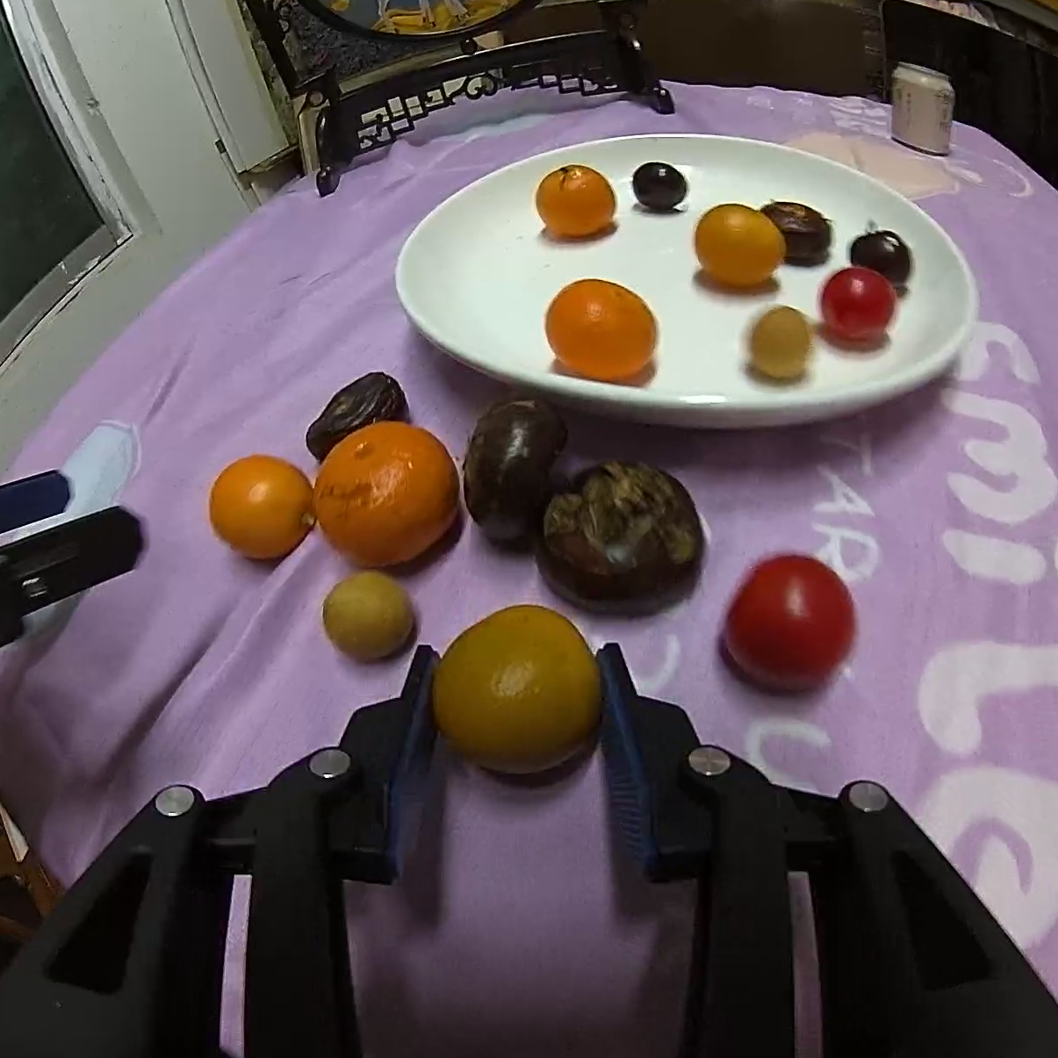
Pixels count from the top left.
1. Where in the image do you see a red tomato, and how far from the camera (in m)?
<859, 302>, 0.154 meters
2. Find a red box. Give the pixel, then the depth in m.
not in frame
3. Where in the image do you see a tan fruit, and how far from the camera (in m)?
<366, 615>, 0.136 meters
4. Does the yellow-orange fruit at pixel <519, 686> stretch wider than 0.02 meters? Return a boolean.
true
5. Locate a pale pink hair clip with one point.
not found
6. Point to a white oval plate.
<457, 302>
